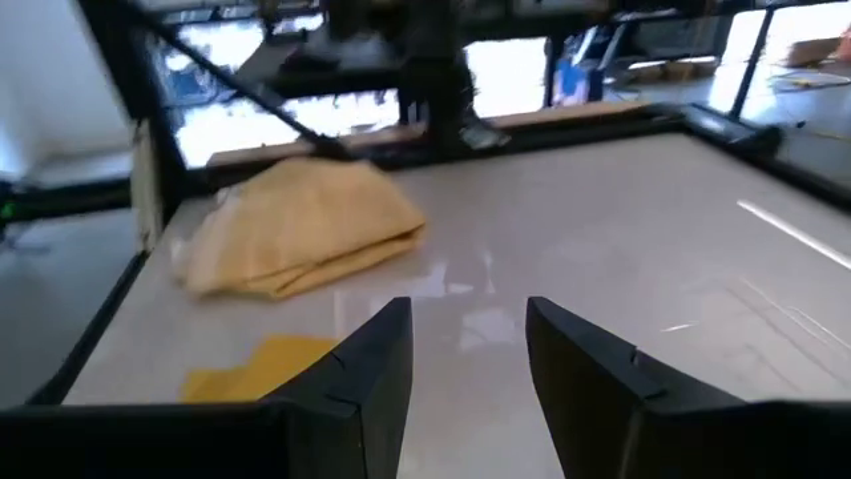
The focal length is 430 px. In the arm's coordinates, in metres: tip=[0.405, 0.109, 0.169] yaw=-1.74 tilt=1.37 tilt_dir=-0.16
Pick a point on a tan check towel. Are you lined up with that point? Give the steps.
Tan check towel: pixel (299, 222)
Going straight down, the gripper lands: below the picture
Gap right in the picture ≈ -0.160 m
Gap up in the picture ≈ 0.313 m
Picture right, in the arm's axes = (cos(yaw), sin(yaw)) = (cos(-1.74), sin(-1.74)) = (-0.168, -0.986)
Picture up, in the arm's axes = (-sin(yaw), cos(yaw)) = (0.986, -0.168)
Move = gap right × picture right + gap up × picture up = -0.160 × (-0.168, -0.986) + 0.313 × (0.986, -0.168) = (0.335, 0.105) m
New position = tip + move = (0.405, 0.109) + (0.335, 0.105) = (0.740, 0.214) m
Distance to move = √(0.335² + 0.105²) = 0.351 m
Lined up (within 0.02 m)? 0.351 ≥ 0.02, so no
